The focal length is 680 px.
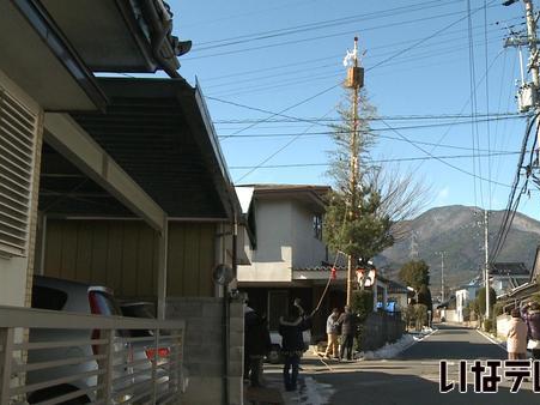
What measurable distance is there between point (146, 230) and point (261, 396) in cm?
366

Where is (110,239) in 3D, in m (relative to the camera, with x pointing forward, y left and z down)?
(12.54, 2.94, 0.67)

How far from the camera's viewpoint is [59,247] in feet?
41.5

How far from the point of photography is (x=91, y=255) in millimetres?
12593

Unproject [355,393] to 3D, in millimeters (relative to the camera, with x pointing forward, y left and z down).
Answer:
(13118, -1641, 3688)

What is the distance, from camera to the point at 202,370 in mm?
11036

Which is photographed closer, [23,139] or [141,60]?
[23,139]

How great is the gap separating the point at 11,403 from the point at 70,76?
7.68 feet

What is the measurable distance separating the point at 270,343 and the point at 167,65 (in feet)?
25.4

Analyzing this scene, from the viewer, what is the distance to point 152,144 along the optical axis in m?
7.58

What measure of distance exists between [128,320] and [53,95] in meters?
1.96

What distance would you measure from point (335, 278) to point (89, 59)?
1970 cm

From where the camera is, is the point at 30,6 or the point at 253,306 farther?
the point at 253,306

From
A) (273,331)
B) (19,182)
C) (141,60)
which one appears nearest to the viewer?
(19,182)

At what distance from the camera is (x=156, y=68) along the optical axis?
22.9ft

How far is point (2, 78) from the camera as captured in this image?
4993 millimetres

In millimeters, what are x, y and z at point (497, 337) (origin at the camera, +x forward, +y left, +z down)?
(39411, -13210, 7822)

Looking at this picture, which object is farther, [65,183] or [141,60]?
[65,183]

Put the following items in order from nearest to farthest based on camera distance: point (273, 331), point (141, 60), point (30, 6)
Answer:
point (30, 6), point (141, 60), point (273, 331)

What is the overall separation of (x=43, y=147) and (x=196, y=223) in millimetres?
5015

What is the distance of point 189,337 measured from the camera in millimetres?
11193

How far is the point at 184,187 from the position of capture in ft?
31.6

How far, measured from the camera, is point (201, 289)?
1231 centimetres
